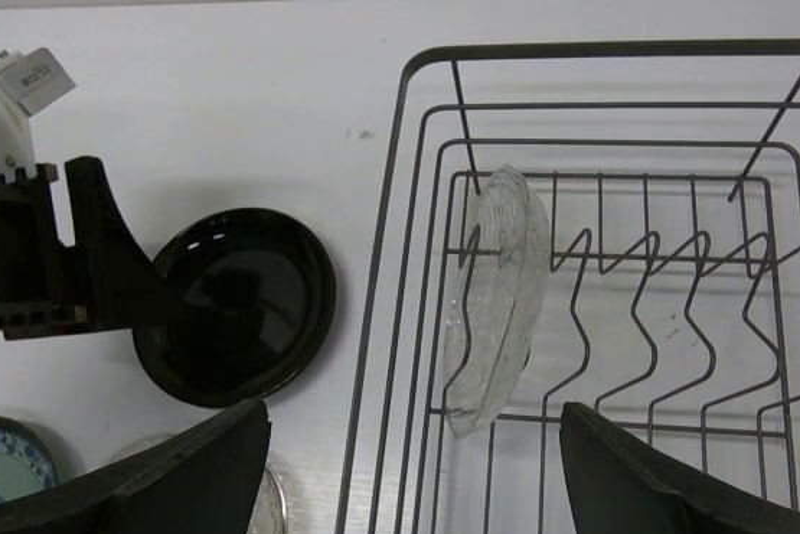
From the hand's current position, the glossy black round plate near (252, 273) is to the left.
The gap from the gripper tips to the dish rack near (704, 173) is around 34.5 centimeters.
The forward offset of the glossy black round plate from the gripper's fingertips along the approach axis is 22.3 centimeters.
